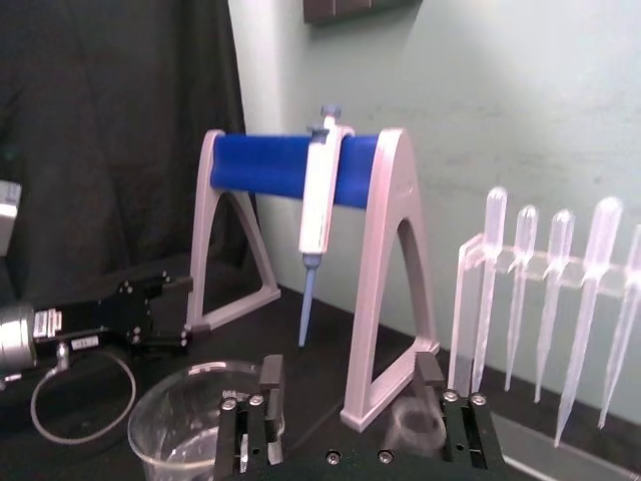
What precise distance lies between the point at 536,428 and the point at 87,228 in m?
0.777

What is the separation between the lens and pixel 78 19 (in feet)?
2.198

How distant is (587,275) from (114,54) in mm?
806

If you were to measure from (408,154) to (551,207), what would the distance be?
42.0 cm

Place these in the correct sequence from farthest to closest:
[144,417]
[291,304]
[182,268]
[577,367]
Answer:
1. [182,268]
2. [291,304]
3. [577,367]
4. [144,417]

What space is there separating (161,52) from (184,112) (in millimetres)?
119

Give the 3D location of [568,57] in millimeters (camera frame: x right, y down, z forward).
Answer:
(365, -269, 573)

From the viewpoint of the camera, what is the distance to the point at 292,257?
1.138m

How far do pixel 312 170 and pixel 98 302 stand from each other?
25.0 cm

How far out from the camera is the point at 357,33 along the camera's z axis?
795 mm

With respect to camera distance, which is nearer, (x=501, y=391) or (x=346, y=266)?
(x=501, y=391)

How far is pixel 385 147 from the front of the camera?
1.131 ft

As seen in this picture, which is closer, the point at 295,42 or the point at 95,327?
the point at 95,327

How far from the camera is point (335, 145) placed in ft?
1.203

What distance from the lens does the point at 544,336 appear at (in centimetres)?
31.1

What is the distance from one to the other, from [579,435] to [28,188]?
84.6cm

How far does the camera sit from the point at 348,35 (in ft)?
2.657

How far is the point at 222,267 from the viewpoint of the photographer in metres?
0.803

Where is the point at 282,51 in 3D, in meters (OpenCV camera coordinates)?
(-0.088, -0.453, 0.938)

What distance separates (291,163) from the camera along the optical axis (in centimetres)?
43.2

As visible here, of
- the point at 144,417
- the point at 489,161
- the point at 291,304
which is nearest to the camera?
the point at 144,417

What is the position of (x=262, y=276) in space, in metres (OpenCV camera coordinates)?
(-0.094, 0.058, 0.658)

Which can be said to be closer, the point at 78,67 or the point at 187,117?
the point at 78,67
